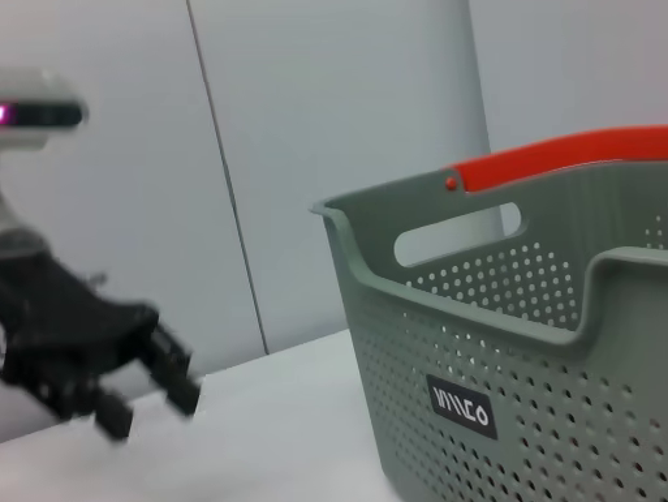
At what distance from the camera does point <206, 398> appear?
78.5 cm
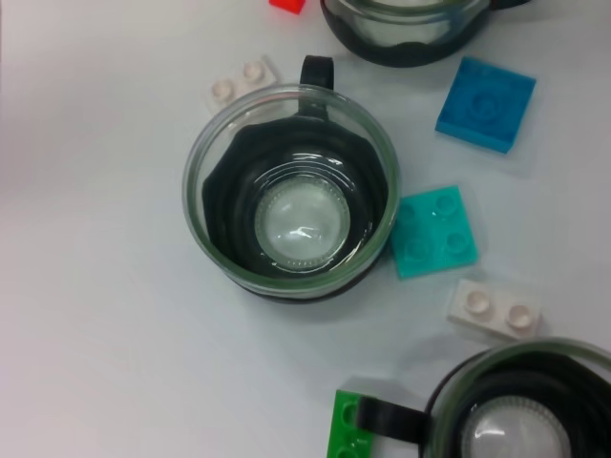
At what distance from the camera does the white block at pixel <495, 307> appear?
22.5 cm
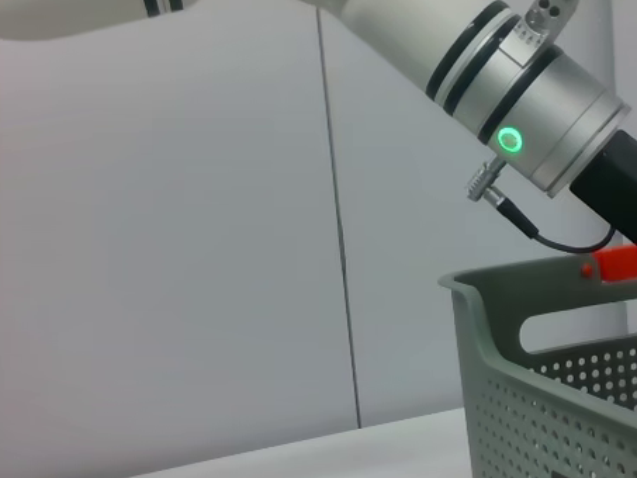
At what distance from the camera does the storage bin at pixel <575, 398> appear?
37.6 cm
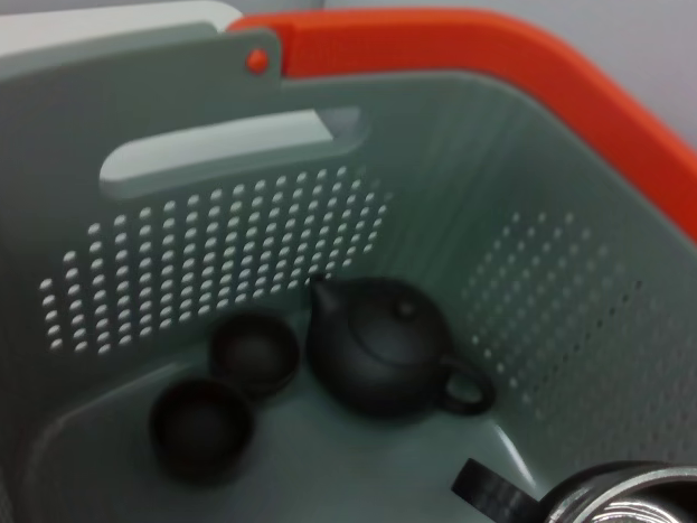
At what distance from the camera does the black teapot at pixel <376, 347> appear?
33.6 cm
